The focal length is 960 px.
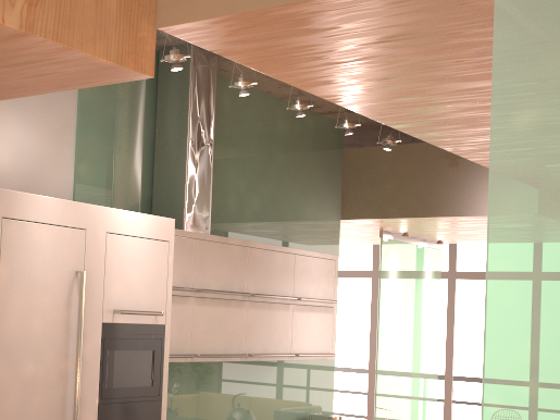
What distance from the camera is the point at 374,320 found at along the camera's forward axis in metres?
12.4

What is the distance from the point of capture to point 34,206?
401cm

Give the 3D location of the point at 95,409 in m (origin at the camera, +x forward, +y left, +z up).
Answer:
(4.28, 0.84, -0.91)

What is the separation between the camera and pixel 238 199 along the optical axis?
657 centimetres

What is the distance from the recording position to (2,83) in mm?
3512

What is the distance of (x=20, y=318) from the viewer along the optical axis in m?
3.92

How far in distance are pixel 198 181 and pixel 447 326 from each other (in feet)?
22.5

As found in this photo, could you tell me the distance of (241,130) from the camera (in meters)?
6.63

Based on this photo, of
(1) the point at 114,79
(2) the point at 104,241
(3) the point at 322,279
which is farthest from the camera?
(3) the point at 322,279

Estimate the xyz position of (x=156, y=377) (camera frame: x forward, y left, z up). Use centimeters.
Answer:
(466, 61, -82)

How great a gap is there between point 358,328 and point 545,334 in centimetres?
1109

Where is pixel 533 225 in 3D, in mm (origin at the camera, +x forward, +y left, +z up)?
(1542, -392, -26)

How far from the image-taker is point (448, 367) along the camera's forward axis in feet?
38.7

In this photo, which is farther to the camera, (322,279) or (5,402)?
(322,279)

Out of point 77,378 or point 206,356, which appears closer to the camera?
point 77,378

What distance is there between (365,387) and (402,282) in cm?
386

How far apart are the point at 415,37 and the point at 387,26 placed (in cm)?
16

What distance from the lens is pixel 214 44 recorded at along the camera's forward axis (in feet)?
11.7

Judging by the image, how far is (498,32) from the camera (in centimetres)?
161

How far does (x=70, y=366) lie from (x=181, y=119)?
1983 mm

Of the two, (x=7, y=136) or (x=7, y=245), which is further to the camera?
(x=7, y=136)

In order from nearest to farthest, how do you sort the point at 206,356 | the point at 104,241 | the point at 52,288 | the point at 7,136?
1. the point at 52,288
2. the point at 104,241
3. the point at 7,136
4. the point at 206,356

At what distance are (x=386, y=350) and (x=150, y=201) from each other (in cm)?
349
